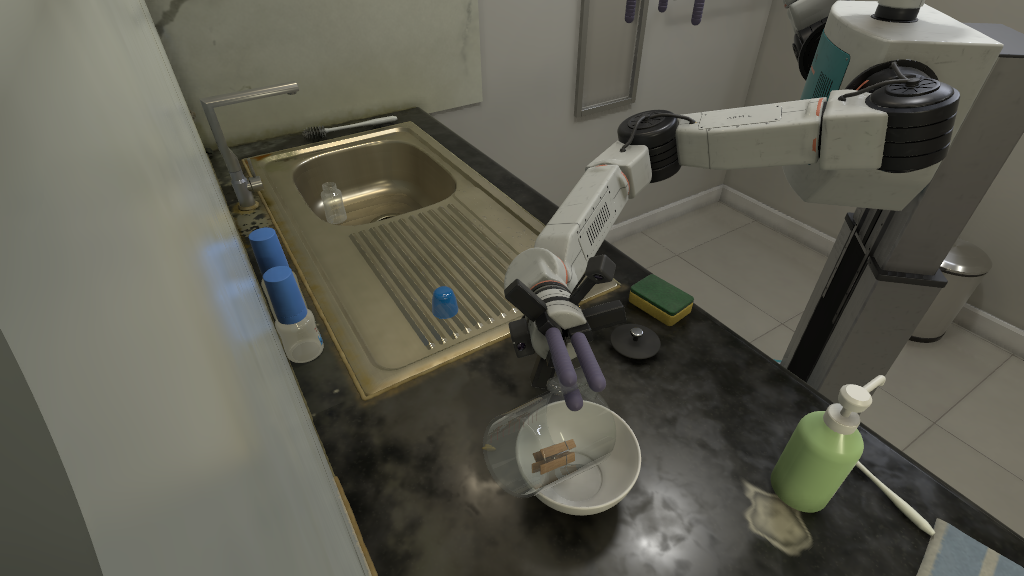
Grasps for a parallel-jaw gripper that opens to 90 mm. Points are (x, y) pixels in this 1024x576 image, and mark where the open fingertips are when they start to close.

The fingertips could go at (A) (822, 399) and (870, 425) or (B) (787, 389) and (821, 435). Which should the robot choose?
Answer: A

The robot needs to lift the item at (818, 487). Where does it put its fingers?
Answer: [[815, 399], [876, 419]]

